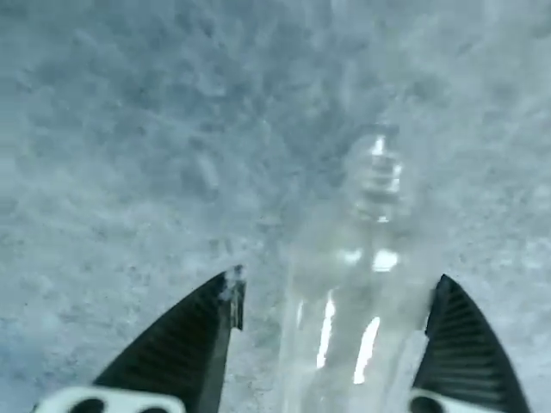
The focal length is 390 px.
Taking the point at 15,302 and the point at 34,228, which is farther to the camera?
the point at 15,302

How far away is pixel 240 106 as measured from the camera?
0.368 ft

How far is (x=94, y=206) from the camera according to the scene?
13.6 cm

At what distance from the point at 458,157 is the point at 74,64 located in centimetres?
11.4

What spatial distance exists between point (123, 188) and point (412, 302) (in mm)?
106

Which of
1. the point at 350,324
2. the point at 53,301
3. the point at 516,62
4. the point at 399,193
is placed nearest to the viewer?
the point at 516,62

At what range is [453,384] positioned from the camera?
79mm

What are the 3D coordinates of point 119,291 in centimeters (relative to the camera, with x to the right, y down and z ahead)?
(-6.6, 3.4, 15.6)

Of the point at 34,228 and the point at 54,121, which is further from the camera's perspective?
the point at 34,228

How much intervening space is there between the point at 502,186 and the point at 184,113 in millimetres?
97

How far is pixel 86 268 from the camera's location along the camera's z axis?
15.1 cm

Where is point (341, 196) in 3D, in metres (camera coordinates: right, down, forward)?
(0.018, -0.003, 0.123)

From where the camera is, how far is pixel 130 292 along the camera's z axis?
0.155 meters

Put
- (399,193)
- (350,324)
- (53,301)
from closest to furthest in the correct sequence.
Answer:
1. (399,193)
2. (350,324)
3. (53,301)

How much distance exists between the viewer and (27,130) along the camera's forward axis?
0.407ft

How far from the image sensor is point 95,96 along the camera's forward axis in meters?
0.116

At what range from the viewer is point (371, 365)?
15.0cm

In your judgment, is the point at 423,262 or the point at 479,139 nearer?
the point at 479,139

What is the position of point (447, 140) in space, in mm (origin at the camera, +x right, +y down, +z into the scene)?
(46, -19, 111)

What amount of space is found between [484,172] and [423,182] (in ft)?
0.056

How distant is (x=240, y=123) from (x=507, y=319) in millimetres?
116

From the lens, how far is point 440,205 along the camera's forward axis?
0.121 metres

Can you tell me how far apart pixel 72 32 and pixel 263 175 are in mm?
67
